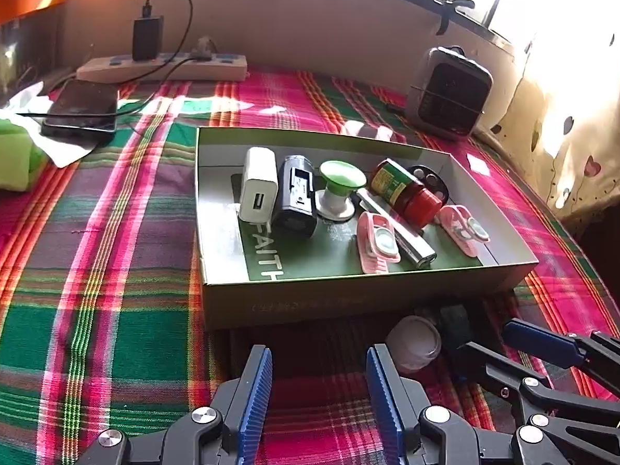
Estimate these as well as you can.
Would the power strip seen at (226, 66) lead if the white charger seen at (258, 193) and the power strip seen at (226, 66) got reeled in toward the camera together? no
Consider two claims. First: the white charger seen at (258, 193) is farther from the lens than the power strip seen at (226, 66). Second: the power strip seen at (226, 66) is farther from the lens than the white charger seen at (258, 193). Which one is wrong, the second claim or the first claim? the first claim
